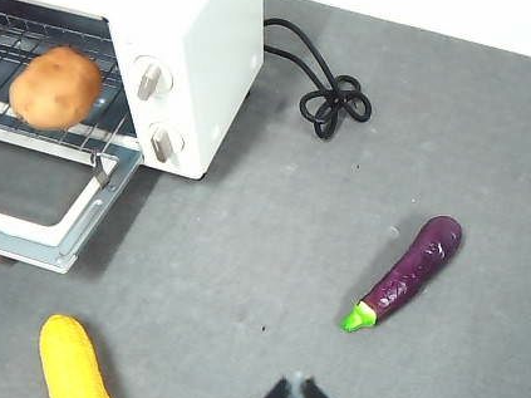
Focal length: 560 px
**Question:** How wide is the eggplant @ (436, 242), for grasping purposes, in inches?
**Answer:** roughly 1.3 in

